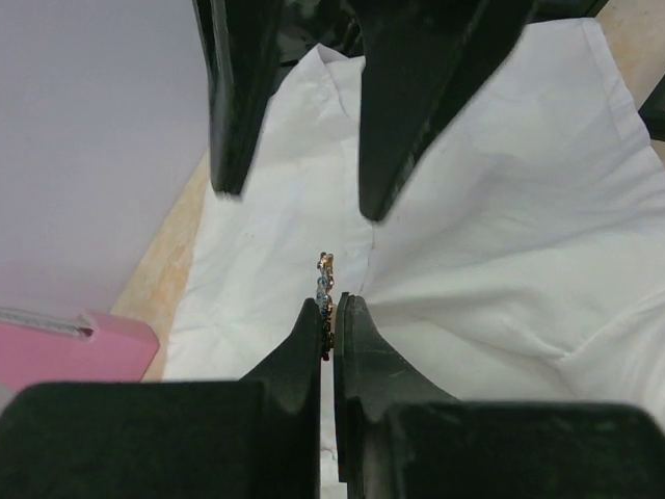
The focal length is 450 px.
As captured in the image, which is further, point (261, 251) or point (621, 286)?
point (261, 251)

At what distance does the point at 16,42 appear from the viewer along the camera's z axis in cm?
48.4

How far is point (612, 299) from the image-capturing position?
17.0 centimetres

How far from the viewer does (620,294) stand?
0.17 metres

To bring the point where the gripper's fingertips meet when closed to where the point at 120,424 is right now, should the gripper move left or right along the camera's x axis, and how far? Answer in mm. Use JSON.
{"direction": "left", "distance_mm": 17}

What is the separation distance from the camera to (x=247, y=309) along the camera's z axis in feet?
1.36

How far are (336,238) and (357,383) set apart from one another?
307 mm

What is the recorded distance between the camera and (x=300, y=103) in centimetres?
43.5

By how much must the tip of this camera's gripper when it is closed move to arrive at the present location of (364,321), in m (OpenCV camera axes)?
(0.007, 0.001, -0.026)

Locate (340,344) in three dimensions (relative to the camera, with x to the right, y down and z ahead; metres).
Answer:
(0.002, 0.022, 0.106)

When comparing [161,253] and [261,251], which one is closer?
[261,251]

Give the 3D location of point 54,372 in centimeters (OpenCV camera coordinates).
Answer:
(-26.8, 11.9, 43.2)

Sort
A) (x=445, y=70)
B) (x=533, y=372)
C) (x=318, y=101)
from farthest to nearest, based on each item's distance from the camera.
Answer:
(x=318, y=101)
(x=533, y=372)
(x=445, y=70)

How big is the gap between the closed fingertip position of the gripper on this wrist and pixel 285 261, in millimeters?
267

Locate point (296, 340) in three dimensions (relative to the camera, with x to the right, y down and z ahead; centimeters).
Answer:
(-0.8, 2.1, 10.6)

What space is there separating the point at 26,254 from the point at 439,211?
48.3cm

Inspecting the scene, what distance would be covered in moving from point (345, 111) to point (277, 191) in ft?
0.34

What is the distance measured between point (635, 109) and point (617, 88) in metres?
0.03

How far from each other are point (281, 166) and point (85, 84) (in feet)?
0.92

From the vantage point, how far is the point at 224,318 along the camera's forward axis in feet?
1.40

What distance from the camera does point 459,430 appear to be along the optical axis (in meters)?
0.03

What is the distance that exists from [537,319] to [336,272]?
20.3 centimetres

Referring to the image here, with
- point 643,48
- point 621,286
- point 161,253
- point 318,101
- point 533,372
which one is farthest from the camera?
point 161,253

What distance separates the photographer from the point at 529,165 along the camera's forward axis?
0.989 feet

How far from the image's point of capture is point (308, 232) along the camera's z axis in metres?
0.41

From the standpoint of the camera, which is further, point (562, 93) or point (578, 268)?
point (562, 93)

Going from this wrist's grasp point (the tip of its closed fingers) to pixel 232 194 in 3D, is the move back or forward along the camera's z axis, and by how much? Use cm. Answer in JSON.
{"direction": "back", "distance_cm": 2.1}
